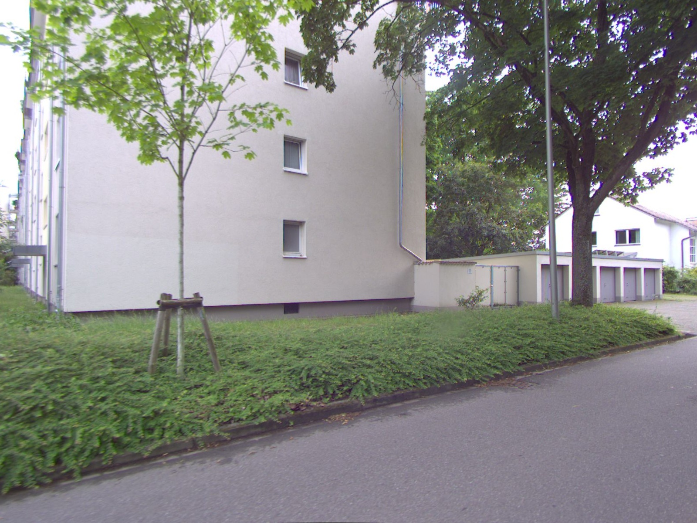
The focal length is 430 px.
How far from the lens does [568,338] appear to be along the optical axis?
8560mm

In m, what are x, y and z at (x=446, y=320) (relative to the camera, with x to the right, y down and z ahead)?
(1.90, 1.10, 8.43)

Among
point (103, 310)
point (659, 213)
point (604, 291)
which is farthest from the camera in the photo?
point (659, 213)

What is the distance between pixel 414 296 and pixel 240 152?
1352 centimetres

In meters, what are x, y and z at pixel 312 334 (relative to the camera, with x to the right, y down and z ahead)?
(-0.54, 1.05, 6.37)

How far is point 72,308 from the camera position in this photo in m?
10.1

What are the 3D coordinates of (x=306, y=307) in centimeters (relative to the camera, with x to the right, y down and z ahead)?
(-146, 151, 1459)

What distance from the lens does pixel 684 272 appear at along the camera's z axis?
121 ft

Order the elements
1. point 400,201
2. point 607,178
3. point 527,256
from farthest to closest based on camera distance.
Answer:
1. point 527,256
2. point 400,201
3. point 607,178

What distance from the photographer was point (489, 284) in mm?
18920

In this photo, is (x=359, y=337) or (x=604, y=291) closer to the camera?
(x=359, y=337)

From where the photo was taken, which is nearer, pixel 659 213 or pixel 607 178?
pixel 607 178

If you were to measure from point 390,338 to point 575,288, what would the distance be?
769 cm

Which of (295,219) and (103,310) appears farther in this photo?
(295,219)

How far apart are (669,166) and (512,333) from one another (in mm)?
9190

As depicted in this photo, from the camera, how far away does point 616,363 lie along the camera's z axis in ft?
24.9

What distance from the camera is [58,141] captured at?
34.3ft

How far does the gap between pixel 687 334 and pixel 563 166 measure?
547 centimetres

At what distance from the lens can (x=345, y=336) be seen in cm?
642

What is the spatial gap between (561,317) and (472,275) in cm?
837

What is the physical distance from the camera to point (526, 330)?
800 centimetres

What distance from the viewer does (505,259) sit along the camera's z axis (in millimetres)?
20646

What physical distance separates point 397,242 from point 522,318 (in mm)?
9007
